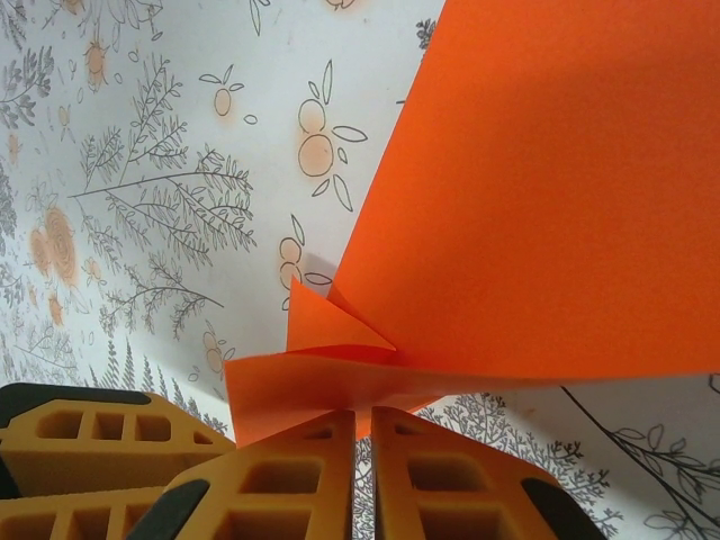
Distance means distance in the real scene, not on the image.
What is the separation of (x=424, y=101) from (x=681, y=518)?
92mm

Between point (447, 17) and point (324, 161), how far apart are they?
4.5cm

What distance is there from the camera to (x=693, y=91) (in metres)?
0.063

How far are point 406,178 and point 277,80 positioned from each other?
0.172 ft

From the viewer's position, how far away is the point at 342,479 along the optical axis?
6.5 centimetres

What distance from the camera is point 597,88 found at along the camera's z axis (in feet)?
0.225

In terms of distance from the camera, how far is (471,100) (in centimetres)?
8.2

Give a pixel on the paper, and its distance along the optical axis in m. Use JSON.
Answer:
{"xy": [540, 203], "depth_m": 0.076}

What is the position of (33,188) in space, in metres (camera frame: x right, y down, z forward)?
(-0.200, -0.049, 0.267)

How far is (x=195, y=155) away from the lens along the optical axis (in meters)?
0.153

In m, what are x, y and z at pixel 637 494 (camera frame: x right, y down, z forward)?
(0.052, 0.043, 0.083)

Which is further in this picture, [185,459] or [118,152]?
[118,152]

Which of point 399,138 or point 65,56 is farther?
point 65,56

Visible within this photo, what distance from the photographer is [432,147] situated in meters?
0.090

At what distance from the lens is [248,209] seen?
5.50 inches

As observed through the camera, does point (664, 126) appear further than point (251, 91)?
No

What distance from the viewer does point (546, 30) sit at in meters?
0.073
